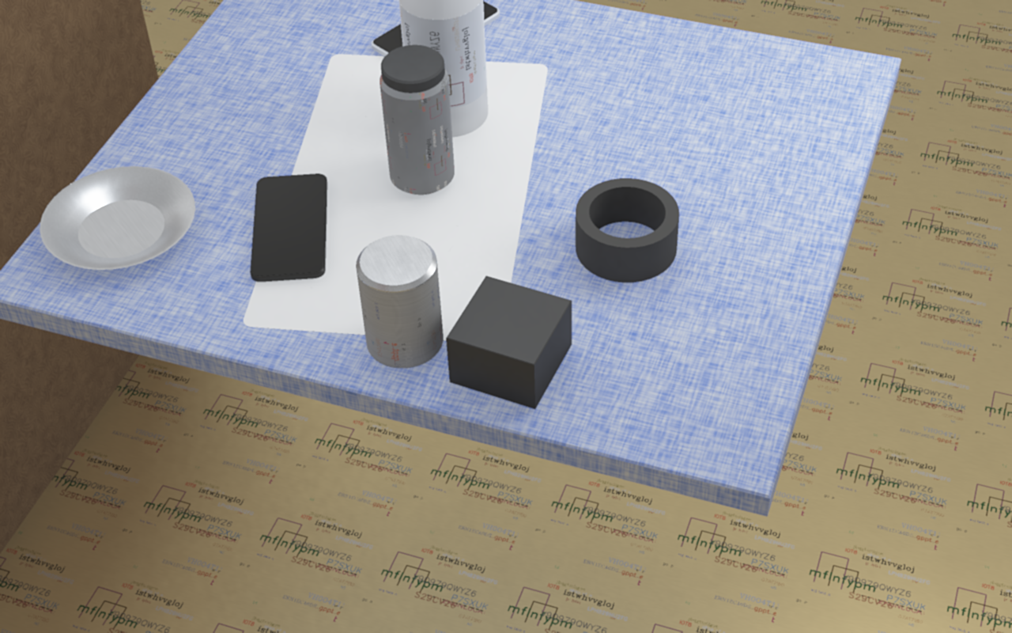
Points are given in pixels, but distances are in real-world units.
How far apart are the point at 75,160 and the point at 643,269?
2.998ft

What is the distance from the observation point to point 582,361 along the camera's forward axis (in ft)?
4.831

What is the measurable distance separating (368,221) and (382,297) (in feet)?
0.762

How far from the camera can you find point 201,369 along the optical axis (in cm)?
151.6

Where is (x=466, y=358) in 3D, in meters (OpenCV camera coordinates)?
(-0.036, 0.039, 1.423)

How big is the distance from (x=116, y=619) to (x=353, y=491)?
1.184ft

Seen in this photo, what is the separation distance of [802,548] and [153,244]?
3.230 feet

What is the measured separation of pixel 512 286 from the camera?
1.458m

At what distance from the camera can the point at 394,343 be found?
144.3 cm

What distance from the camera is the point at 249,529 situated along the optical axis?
2.142 metres

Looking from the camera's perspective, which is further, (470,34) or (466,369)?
(470,34)

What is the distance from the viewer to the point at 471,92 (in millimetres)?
1679

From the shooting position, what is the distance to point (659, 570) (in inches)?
81.68

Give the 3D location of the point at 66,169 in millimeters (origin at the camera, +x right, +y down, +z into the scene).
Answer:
(-583, -195, 2070)

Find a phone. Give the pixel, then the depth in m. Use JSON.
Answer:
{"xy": [289, 228], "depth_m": 1.603}

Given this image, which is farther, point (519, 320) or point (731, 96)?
point (731, 96)

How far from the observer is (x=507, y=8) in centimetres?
187.8

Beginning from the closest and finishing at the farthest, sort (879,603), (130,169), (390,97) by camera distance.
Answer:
1. (390,97)
2. (130,169)
3. (879,603)

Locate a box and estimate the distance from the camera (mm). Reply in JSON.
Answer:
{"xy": [509, 342], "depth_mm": 1408}
